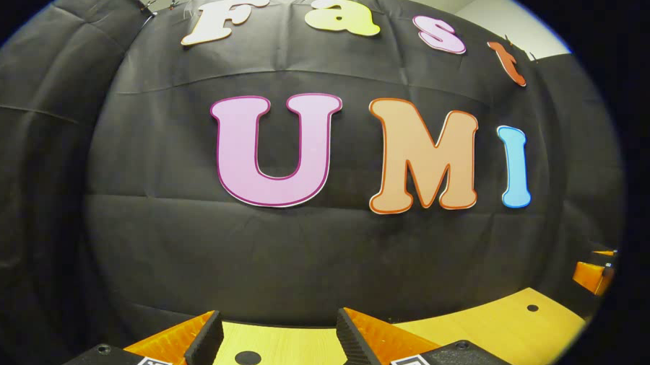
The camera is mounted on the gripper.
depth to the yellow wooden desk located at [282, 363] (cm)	29.4
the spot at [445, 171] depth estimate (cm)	51.5
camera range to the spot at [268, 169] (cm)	48.1
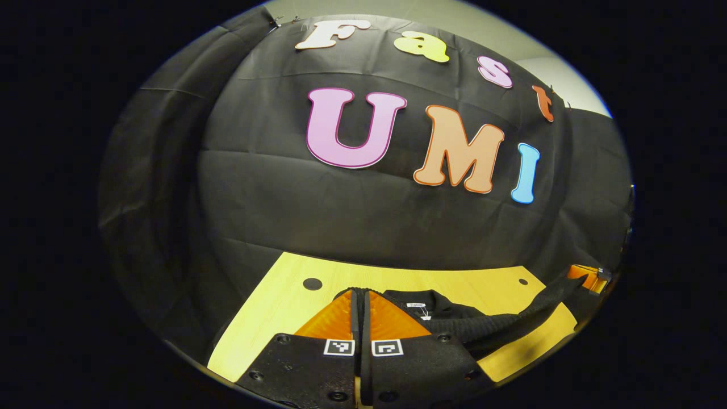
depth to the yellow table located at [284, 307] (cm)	30.5
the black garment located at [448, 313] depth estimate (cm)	32.6
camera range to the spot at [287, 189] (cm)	51.6
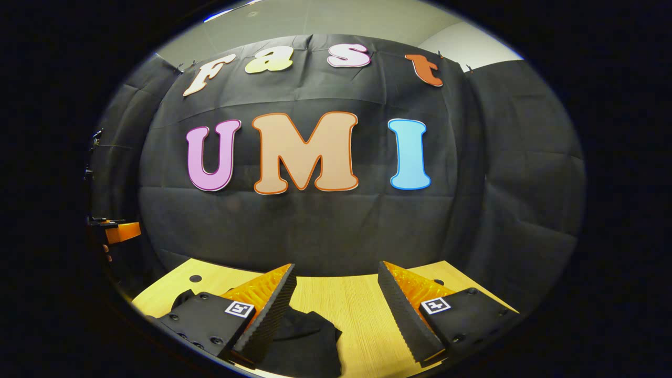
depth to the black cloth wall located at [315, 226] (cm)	56.9
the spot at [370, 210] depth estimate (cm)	57.4
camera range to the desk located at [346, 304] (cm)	40.8
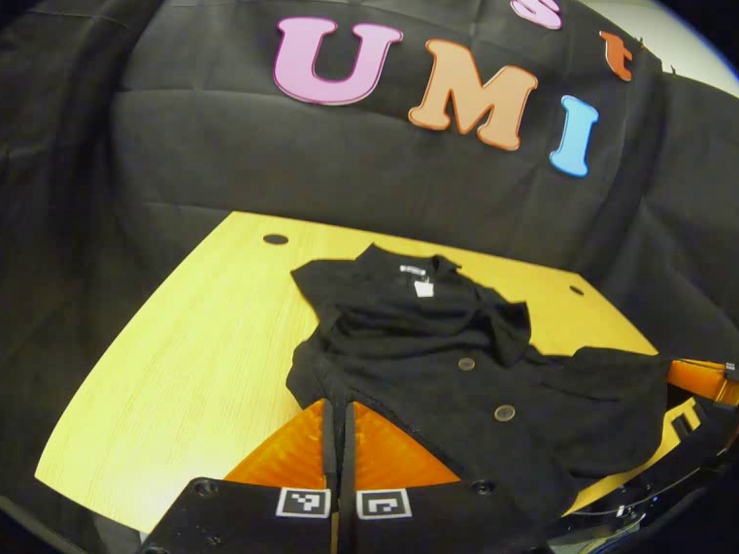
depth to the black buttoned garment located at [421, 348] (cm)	35.6
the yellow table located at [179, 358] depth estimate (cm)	27.1
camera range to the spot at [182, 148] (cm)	60.2
